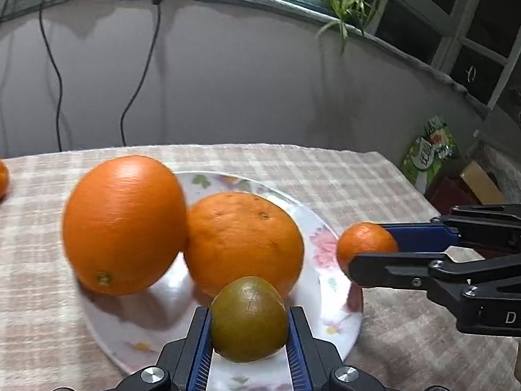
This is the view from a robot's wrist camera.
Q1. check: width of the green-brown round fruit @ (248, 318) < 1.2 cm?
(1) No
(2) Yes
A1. (1) No

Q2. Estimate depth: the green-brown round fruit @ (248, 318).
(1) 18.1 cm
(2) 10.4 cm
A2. (2) 10.4 cm

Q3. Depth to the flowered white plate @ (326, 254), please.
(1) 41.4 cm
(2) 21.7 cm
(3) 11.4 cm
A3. (2) 21.7 cm

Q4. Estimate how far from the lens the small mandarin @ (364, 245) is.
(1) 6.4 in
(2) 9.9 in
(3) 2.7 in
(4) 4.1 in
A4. (1) 6.4 in

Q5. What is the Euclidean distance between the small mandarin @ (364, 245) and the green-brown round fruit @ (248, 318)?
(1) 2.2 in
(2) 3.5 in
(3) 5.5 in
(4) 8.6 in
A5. (2) 3.5 in

